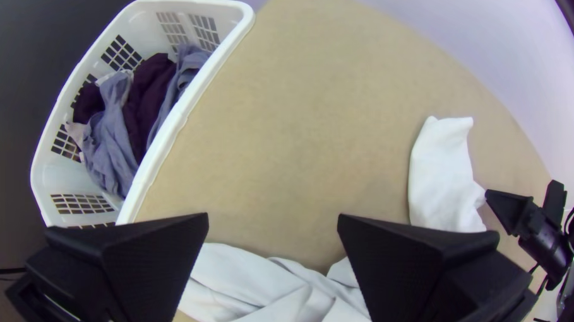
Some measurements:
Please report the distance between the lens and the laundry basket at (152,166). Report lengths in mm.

239 mm.

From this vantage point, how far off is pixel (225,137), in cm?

26.0 cm.

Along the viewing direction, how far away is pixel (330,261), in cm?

23.0 cm.

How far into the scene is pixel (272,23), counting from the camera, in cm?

30.4 cm.

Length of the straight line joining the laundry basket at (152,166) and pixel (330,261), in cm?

24.8 cm.

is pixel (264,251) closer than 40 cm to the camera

Yes.

